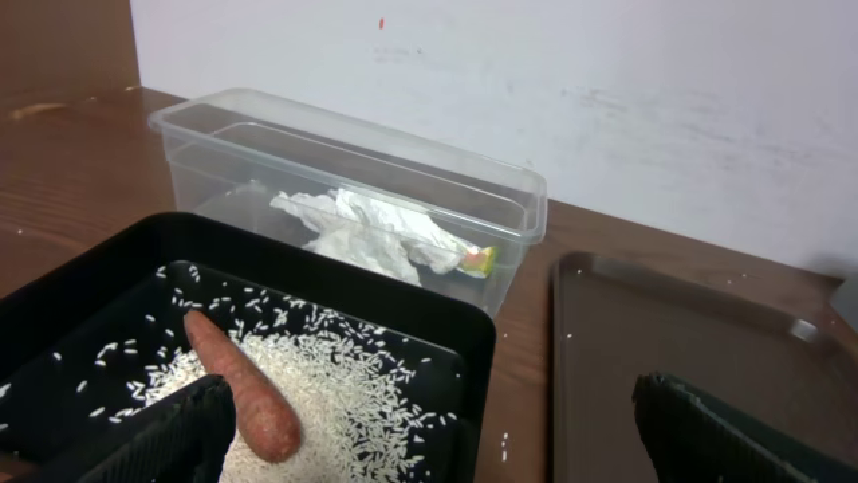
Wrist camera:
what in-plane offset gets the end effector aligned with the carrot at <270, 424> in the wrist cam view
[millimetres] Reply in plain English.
82 millimeters left and 109 millimeters down should do it.
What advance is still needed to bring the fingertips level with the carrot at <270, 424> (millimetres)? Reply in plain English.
About 87 millimeters, forward only.
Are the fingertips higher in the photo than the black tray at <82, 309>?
No.
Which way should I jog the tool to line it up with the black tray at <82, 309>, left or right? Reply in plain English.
The black tray at <82, 309>? left.
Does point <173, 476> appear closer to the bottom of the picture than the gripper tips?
Yes.
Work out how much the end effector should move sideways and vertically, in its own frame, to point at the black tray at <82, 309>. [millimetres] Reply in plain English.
To center the black tray at <82, 309> on the tool axis, the gripper moves 225 millimeters left and 89 millimeters down.
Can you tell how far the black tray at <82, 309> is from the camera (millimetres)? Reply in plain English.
278 millimeters or so.
